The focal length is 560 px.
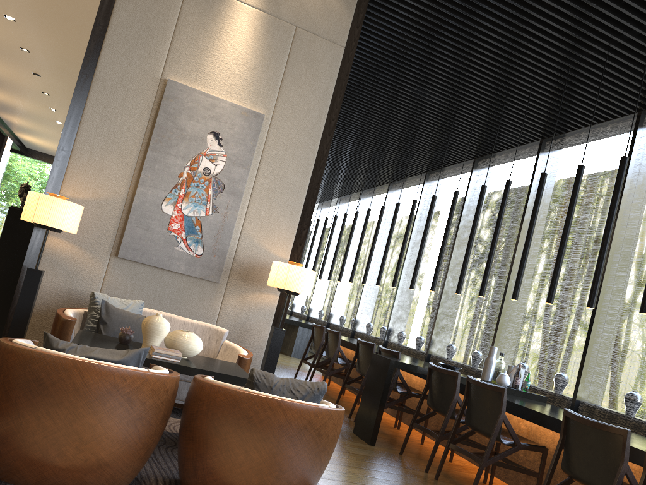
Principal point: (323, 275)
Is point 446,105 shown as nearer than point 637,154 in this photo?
No

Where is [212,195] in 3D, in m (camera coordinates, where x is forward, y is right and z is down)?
(4.68, -0.92, -0.67)

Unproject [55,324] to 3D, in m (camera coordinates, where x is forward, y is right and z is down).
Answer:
(3.80, -1.82, 0.33)

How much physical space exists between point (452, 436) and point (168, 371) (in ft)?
8.24

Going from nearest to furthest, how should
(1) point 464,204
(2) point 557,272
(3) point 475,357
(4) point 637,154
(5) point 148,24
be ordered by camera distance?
(5) point 148,24 < (2) point 557,272 < (4) point 637,154 < (3) point 475,357 < (1) point 464,204

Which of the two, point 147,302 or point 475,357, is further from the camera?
point 475,357

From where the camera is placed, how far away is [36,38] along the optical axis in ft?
32.3

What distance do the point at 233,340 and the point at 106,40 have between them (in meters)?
2.62

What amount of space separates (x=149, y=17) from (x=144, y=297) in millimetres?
2257

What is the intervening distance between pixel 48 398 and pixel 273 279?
248 cm

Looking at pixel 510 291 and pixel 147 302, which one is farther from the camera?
pixel 510 291

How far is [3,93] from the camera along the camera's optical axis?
14579 millimetres

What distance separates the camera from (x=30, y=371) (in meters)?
2.18

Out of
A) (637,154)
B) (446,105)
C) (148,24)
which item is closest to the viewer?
(148,24)

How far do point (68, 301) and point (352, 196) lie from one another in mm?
9950

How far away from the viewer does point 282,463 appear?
2.51 meters

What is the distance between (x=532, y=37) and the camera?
5146 mm

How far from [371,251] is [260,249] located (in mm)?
4024

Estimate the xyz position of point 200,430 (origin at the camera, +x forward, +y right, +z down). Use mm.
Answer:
(2547, -560, 705)

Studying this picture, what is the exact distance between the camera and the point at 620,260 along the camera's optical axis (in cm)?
581

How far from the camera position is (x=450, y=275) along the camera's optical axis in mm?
8707

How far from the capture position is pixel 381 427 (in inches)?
231

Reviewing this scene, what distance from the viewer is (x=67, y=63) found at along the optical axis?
1079 centimetres
